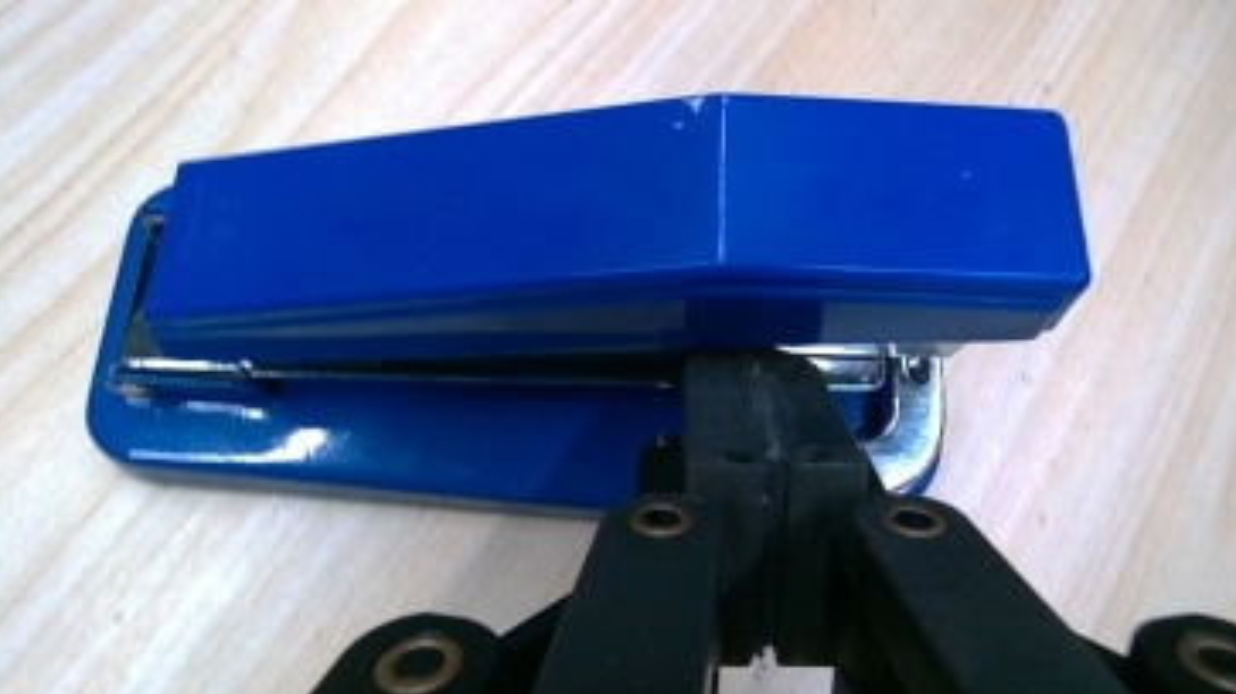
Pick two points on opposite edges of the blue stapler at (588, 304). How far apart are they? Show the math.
Real size ≈ 13.9 cm
Opposite edges: (108, 330), (1087, 277)
Size in the image = √((1087 - 108)² + (330 - 277)²) = 980 px
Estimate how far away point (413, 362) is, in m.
0.111
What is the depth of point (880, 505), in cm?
7.7
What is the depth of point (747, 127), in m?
0.087
